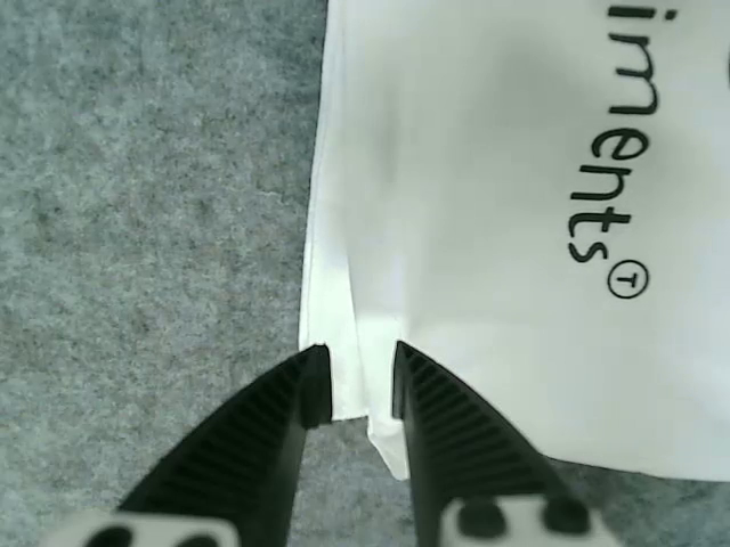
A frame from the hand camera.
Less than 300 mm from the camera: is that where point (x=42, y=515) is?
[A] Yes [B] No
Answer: A
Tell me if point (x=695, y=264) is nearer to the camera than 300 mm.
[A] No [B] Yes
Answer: B
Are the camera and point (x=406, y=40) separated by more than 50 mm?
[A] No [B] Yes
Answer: B
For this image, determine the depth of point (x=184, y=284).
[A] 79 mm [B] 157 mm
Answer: B
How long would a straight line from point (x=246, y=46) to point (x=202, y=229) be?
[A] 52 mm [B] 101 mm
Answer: A
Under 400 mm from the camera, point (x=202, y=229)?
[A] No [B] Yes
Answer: B
